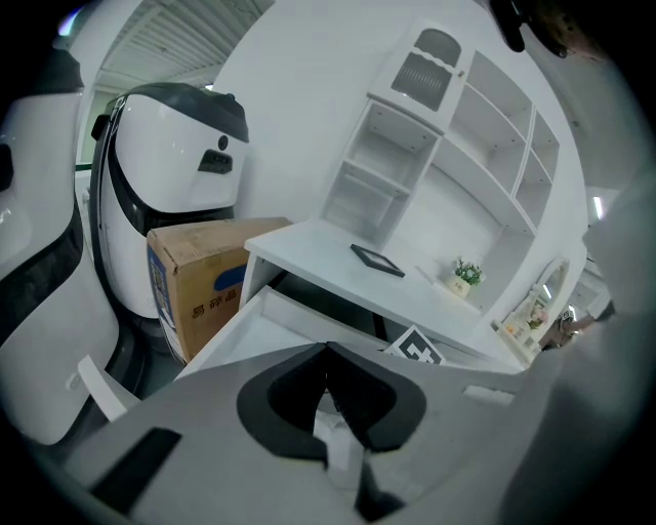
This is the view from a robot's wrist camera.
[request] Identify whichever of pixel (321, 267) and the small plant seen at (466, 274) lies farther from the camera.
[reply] The small plant seen at (466, 274).
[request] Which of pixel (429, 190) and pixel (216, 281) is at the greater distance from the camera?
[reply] Pixel (429, 190).
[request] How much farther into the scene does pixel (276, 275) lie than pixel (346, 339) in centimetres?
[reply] 7.6 cm.
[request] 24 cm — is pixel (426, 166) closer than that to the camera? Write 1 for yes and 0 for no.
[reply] 0
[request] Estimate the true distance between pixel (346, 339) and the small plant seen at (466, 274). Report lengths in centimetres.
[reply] 69.7 cm.
